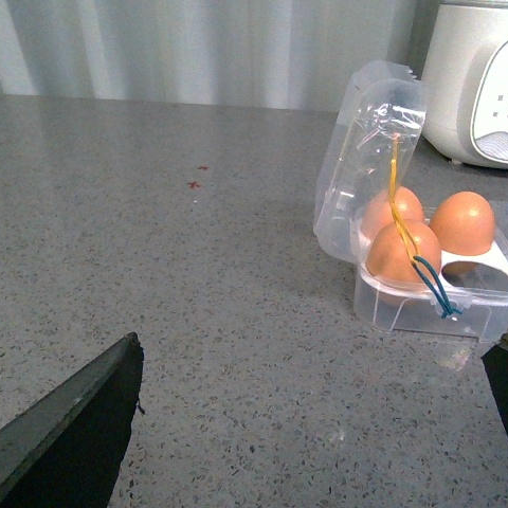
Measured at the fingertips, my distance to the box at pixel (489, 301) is 16.6 cm.
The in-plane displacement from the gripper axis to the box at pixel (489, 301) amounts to 10.7 cm right and 6.4 cm down.
